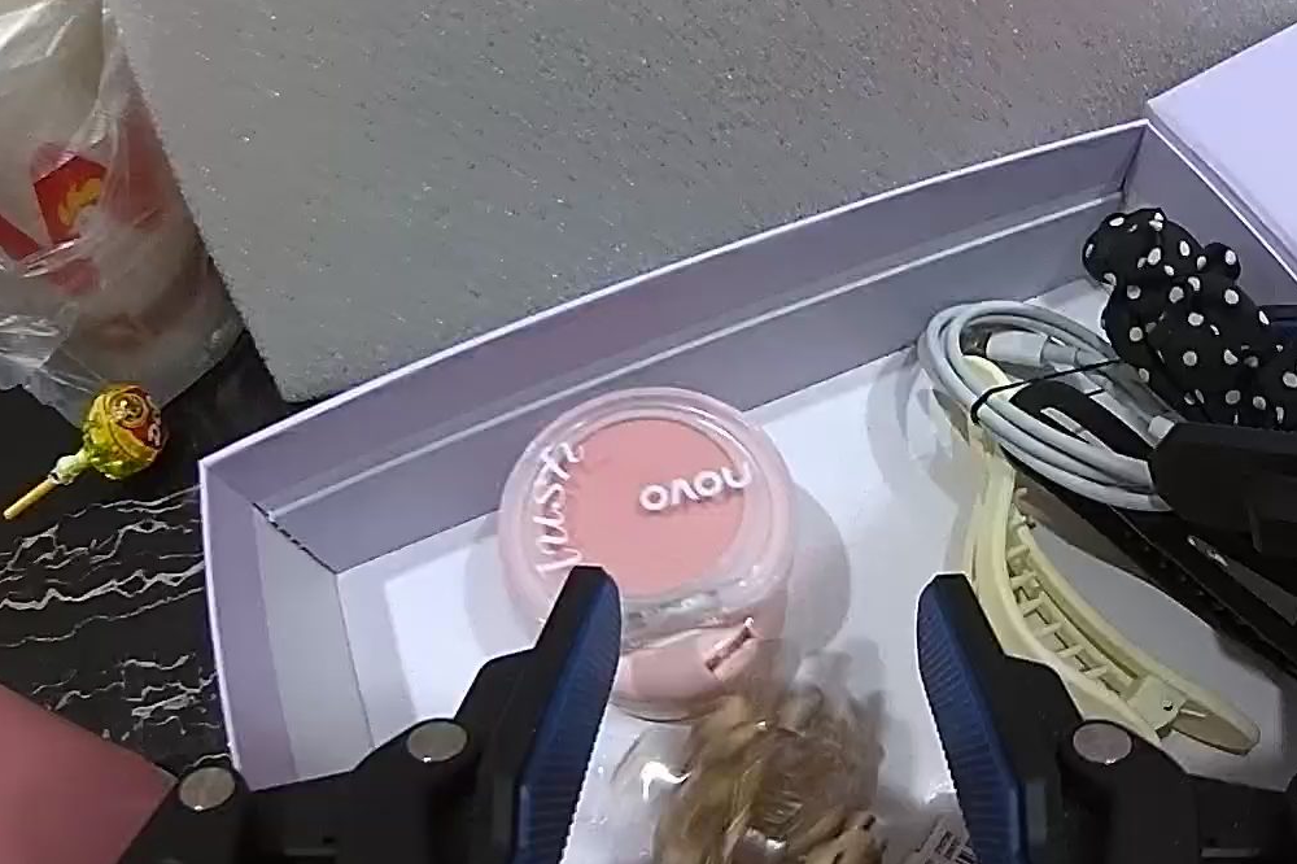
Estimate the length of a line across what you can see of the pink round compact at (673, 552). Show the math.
Real size ≈ 6.0 cm
Edges: (545, 428), (772, 648)
Size in pixels = √((772 - 545)² + (648 - 428)²) = 316 px
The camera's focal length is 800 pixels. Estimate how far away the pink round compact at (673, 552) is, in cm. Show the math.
Depth = focal length · real size / size in pixels = 800 · 6.0 / 316 = 15.2 cm
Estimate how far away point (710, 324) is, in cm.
15.9
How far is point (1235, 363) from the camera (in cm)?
13.7
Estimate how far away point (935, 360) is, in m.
0.170
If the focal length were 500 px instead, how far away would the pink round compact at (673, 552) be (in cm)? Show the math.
Depth = focal length · real size / size in pixels = 500 · 6.0 / 316 = 9.5 cm
